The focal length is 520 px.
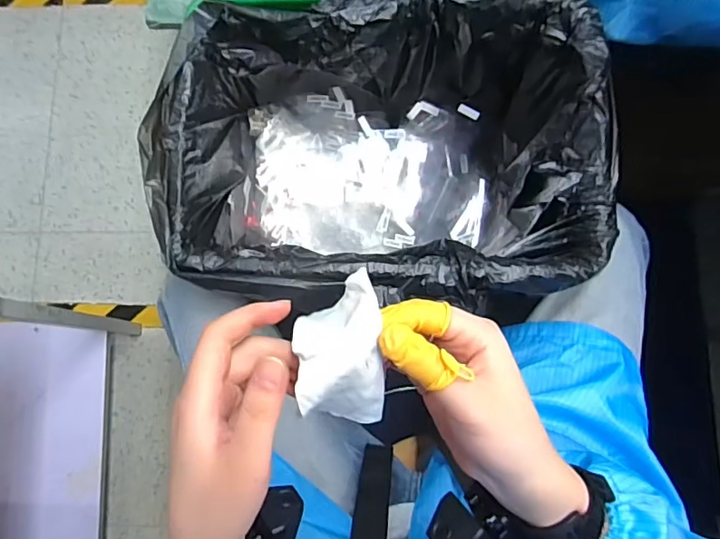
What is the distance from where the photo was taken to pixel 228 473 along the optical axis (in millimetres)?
242

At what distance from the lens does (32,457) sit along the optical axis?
37.25 inches

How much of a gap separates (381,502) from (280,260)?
0.246m

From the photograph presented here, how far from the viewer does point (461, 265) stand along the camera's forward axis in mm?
511

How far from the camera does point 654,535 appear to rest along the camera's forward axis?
31.2 centimetres

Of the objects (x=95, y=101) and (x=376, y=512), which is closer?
(x=376, y=512)

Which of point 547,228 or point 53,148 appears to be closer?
point 547,228

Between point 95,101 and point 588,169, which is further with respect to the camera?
point 95,101

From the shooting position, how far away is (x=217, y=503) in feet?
0.806

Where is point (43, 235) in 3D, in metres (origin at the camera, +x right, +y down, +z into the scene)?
(-0.689, -0.072, 1.112)

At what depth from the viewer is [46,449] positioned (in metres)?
0.955

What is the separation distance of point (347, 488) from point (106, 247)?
81.8cm

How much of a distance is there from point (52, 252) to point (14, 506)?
50.6 centimetres

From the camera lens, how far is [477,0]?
0.566 metres

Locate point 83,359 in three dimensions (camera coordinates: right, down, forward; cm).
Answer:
(-54.0, 17.6, 99.9)

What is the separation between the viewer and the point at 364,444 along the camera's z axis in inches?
24.18

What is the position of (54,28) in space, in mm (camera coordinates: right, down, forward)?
(-708, -559, 1196)

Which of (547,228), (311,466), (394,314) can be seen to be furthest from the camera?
(547,228)

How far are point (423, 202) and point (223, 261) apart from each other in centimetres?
38.6

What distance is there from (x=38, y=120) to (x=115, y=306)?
18.77 inches

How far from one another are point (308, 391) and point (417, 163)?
58.5cm

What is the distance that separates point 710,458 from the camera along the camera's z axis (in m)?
1.033

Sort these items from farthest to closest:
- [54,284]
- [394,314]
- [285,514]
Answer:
1. [54,284]
2. [285,514]
3. [394,314]
